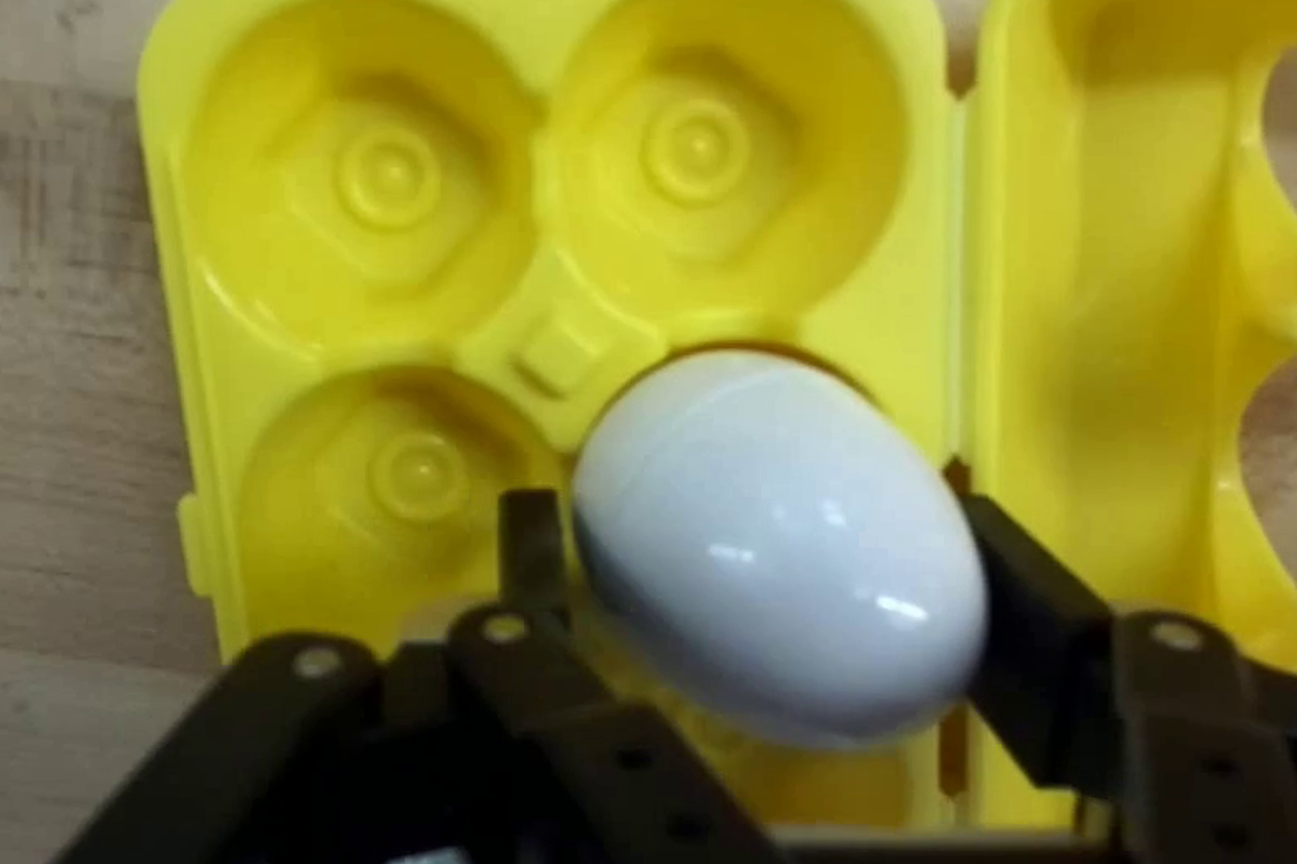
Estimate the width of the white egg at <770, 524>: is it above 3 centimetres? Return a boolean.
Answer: true
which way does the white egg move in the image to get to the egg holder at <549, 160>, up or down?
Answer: up
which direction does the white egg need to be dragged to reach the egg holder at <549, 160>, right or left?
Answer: left
